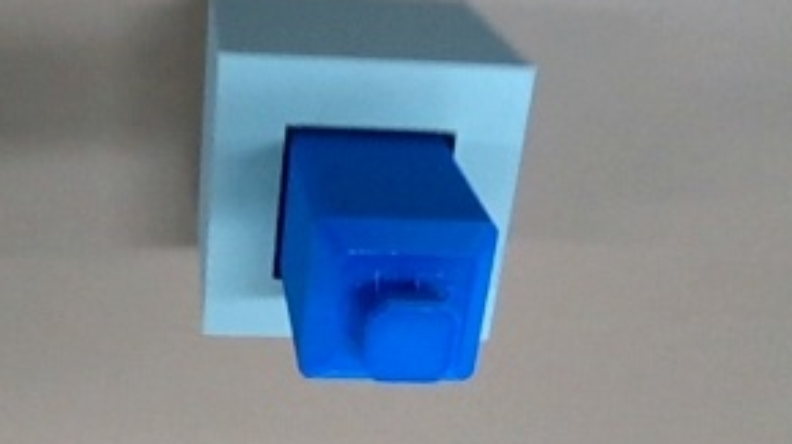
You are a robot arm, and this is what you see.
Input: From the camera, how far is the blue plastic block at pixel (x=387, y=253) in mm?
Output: about 248 mm
